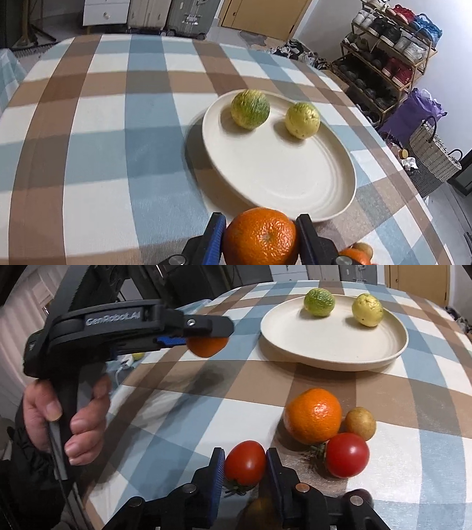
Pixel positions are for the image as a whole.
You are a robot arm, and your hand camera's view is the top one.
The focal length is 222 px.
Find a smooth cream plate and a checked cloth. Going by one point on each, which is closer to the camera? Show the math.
Smooth cream plate: pixel (288, 185), depth ≈ 24.5 cm
Checked cloth: pixel (98, 167), depth ≈ 16.6 cm
Compare the depths: 16.6 < 24.5
Closer to the camera: checked cloth
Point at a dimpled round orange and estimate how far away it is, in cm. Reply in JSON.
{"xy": [261, 249], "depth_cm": 9.3}
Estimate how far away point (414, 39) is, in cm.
108.8
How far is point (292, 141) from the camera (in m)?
0.299
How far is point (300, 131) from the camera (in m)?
0.284
